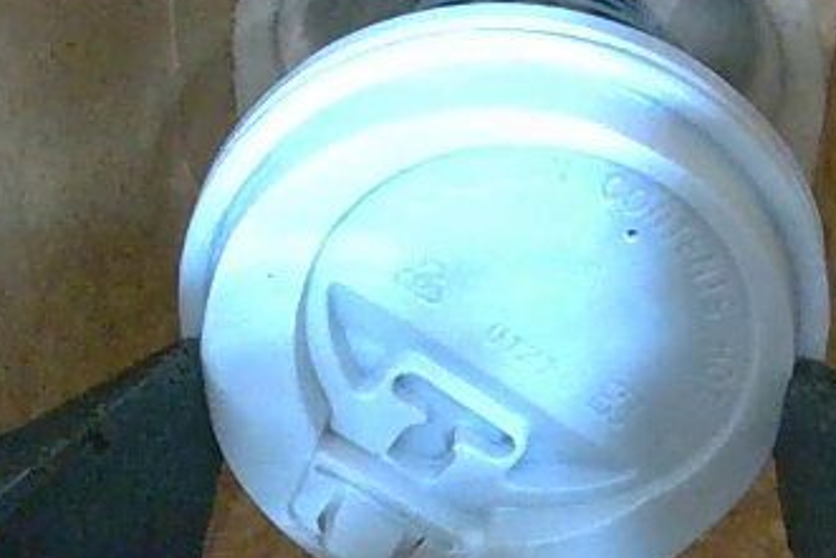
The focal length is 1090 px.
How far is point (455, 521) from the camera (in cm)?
14.2
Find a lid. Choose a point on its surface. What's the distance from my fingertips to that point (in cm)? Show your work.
Where the fingertips would meet: pixel (496, 370), depth ≈ 14.9 cm
Lid: pixel (501, 271), depth ≈ 13.1 cm
Forward = object depth − fingertip depth = 13.1 − 14.9 = -1.8 cm
Right of the fingertips ≈ 0.1 cm
Down from the fingertips ≈ -1.4 cm
Straight-line distance = √(forward² + right² + down²) = √((-1.8)² + 0.1² + (-1.4)²) = 2.3 cm
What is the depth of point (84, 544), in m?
0.103
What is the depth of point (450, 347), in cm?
13.5
